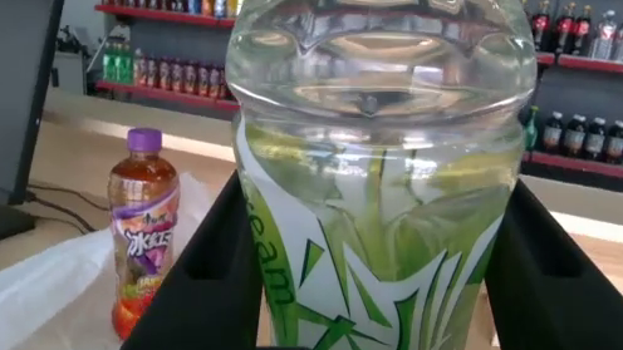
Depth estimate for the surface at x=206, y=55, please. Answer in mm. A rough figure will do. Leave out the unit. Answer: 2216
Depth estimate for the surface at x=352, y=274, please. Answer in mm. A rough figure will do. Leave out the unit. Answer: 83
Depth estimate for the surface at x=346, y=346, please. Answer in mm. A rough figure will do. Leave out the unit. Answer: 92
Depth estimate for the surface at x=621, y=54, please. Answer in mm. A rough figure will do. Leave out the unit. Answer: 1495
